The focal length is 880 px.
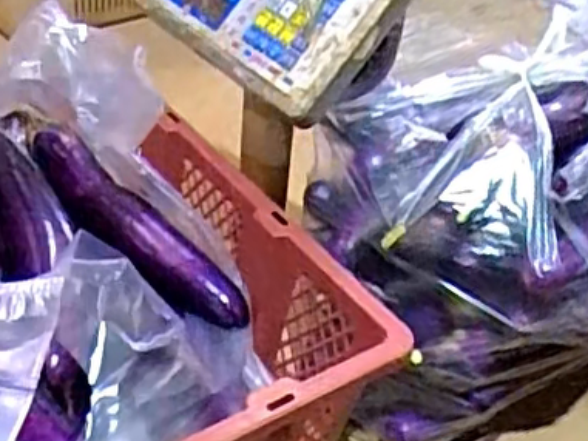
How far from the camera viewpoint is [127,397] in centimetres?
52.8

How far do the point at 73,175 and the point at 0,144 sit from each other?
0.063 metres

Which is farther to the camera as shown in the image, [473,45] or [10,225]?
[473,45]

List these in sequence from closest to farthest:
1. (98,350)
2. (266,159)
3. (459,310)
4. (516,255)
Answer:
(98,350) < (516,255) < (459,310) < (266,159)

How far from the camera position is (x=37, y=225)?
0.633m

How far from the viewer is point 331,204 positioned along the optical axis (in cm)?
73.2

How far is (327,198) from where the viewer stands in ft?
2.410

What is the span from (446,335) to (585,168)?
17.4 cm

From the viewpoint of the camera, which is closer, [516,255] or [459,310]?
[516,255]

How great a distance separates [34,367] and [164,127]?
0.981 ft

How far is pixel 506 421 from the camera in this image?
32.07 inches

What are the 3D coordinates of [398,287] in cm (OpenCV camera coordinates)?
(8.4, 5.4, 70.5)

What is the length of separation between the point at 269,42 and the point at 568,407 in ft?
1.525

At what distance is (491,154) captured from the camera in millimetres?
645

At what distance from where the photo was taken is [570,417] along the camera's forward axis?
0.820 metres

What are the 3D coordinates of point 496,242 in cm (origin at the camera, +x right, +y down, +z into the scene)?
(14.5, 1.6, 63.0)

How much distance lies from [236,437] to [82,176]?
310mm

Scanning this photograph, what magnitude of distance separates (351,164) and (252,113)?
0.094 metres

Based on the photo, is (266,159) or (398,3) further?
(266,159)

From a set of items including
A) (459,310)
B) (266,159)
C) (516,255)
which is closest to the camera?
(516,255)

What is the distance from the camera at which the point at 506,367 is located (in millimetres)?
691

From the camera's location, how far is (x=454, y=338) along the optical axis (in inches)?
26.73

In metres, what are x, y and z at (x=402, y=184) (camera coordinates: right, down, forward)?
(0.082, -0.028, 0.665)
